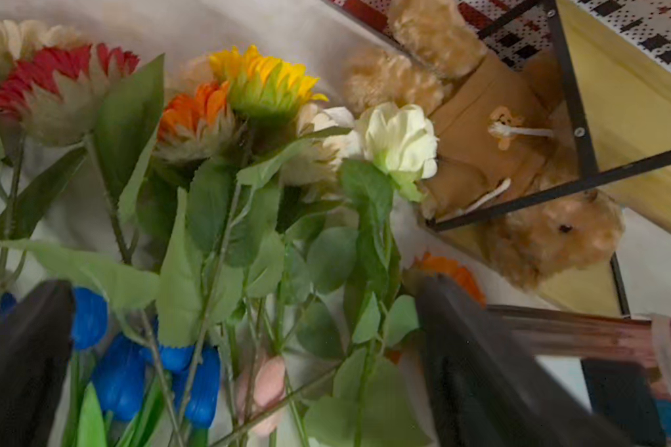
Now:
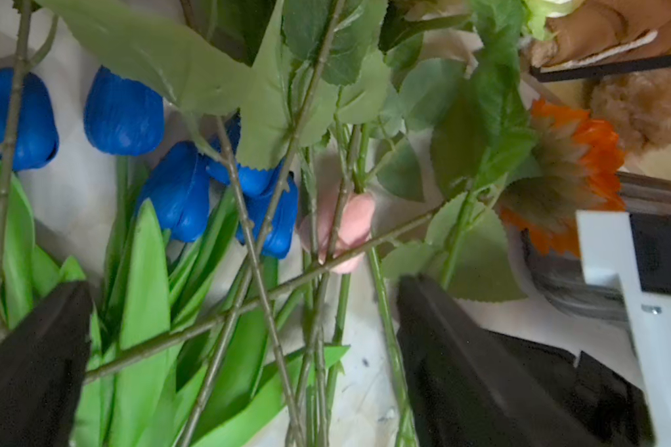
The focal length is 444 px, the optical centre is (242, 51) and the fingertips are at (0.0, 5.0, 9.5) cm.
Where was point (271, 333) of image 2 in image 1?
out of view
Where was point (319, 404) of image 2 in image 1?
out of view
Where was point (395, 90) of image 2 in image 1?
[303, 260]
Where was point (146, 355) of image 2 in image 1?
out of view
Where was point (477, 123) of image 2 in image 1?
[364, 283]
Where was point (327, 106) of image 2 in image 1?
[234, 285]
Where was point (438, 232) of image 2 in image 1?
[344, 385]
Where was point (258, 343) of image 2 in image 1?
out of view
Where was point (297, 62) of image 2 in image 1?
[205, 254]
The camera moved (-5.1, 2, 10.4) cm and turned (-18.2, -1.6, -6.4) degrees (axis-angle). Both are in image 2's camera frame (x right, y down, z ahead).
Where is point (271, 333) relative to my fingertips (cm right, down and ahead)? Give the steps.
Match in image 1: out of view, so can't triangulate
Depth ≈ 19.7 cm
Right of the camera ≈ 1.3 cm
Down from the camera ≈ 11.8 cm
From the fingertips = (right, down, depth) − fingertips = (1.3, 11.8, 19.7) − (0.0, 5.0, 9.5) = (1.3, 6.8, 10.2) cm
Is that point where the fingertips would close? no
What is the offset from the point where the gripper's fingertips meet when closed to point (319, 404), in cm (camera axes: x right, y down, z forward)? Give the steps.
Match in image 1: out of view, so can't triangulate
Depth ≈ 21.9 cm
Right of the camera ≈ 3.8 cm
Down from the camera ≈ 16.3 cm
From the fingertips = (right, down, depth) − fingertips = (3.8, 16.3, 21.9) − (0.0, 5.0, 9.5) = (3.8, 11.3, 12.4) cm
Is that point where the fingertips would close? no
